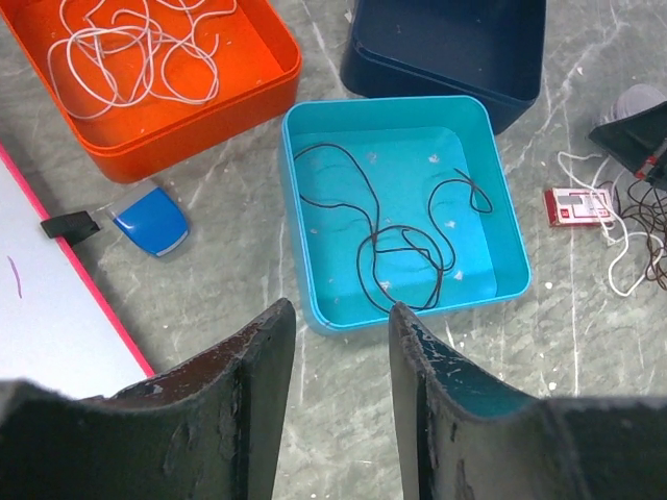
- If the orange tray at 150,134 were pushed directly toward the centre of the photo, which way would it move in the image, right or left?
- Right.
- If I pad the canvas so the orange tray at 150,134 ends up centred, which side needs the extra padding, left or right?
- Left.
